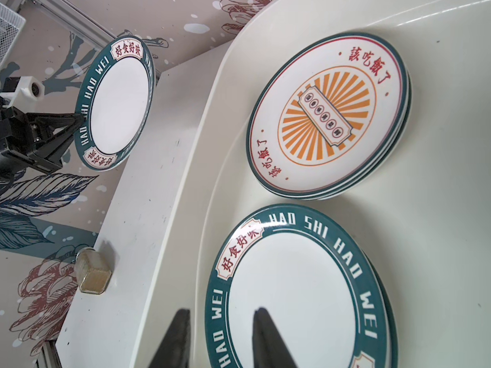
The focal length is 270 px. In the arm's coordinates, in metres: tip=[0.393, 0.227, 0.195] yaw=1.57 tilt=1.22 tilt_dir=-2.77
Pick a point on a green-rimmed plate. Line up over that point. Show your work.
Green-rimmed plate: pixel (292, 265)
Where the gripper would land: (373, 345)
Error right in the picture ≈ -0.060 m
Error up in the picture ≈ 0.065 m
Picture right, in the arm's axes = (cos(yaw), sin(yaw)) = (cos(1.57), sin(1.57)) = (0.001, 1.000)
Picture up, in the arm's axes = (-sin(yaw), cos(yaw)) = (-1.000, 0.001)
Move = error right × picture right + error up × picture up = -0.060 × (0.001, 1.000) + 0.065 × (-1.000, 0.001) = (-0.065, -0.060) m
Goal = tip + move = (0.393, 0.227) + (-0.065, -0.060) = (0.328, 0.167) m
Length of the move = √((-0.065)² + (-0.060)²) = 0.088 m
Lined up before the move (within 0.02 m)? 0.088 ≥ 0.02, so no
